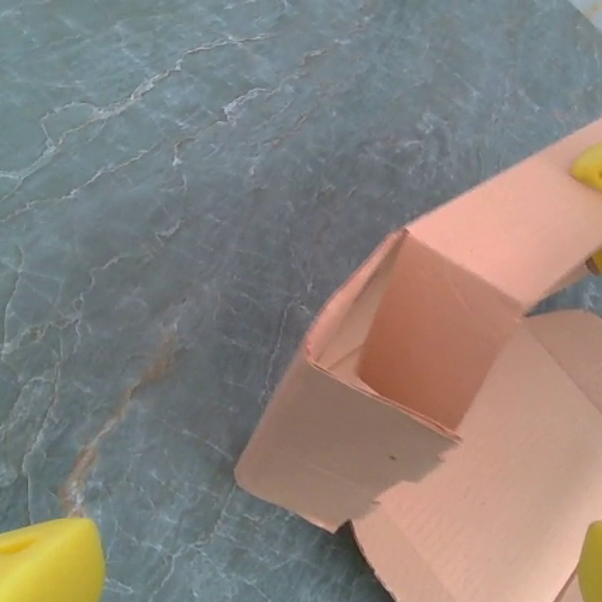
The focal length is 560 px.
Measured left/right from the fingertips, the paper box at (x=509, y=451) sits 81 millimetres right.
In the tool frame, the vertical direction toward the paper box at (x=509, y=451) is down.
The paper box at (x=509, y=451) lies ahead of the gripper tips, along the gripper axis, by 148 millimetres.
